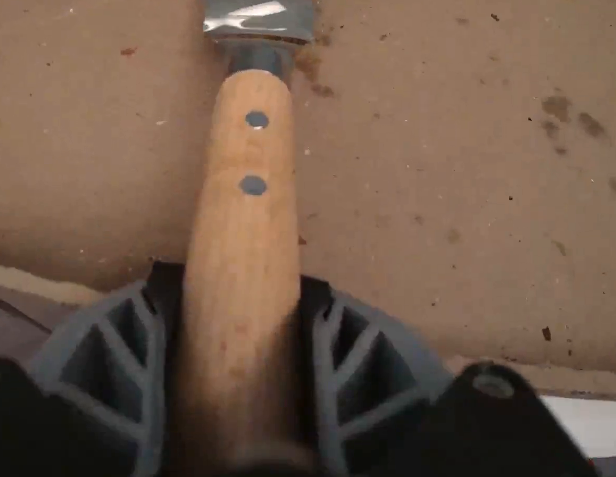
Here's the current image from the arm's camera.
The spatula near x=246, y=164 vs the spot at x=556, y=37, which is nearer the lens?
The spatula near x=246, y=164.
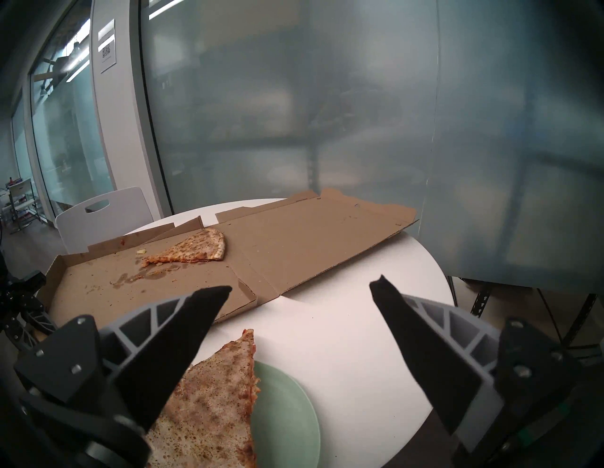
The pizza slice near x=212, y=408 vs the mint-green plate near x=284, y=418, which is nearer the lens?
The pizza slice.
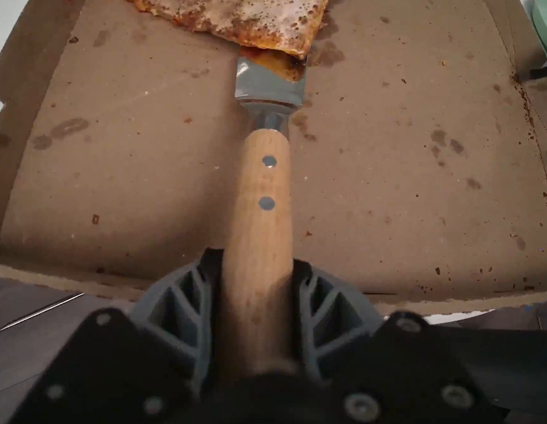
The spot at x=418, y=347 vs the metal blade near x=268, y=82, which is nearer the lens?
The spot at x=418, y=347.
